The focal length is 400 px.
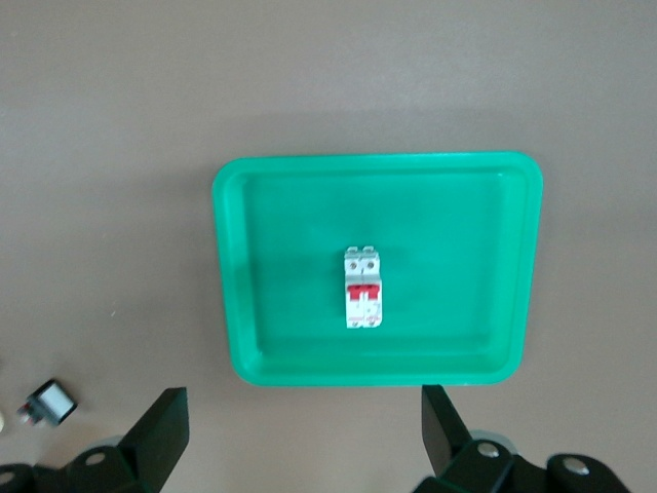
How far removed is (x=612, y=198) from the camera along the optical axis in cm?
41.9

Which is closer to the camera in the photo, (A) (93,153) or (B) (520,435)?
(A) (93,153)

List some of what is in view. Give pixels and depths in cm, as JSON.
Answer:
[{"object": "green tray", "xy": [277, 258], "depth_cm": 45.1}, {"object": "breaker", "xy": [361, 289], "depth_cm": 38.5}]

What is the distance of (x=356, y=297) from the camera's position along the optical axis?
390 mm

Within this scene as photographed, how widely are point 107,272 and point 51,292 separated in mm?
77

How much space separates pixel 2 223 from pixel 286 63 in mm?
370

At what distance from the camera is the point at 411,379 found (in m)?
0.461

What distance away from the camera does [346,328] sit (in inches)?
18.63

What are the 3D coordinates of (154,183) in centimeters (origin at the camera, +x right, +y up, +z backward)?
(-19.2, 7.0, -43.0)

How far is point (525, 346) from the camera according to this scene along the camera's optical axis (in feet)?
1.551

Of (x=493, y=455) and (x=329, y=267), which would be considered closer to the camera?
(x=493, y=455)

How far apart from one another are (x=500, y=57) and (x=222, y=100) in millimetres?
279

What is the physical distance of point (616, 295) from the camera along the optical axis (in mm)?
450

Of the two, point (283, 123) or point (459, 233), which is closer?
point (283, 123)

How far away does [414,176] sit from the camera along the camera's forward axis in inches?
16.53

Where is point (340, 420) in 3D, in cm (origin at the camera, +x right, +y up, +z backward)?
(1.2, -22.3, -51.1)

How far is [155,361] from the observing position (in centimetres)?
49.5

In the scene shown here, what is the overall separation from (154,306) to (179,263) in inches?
2.60
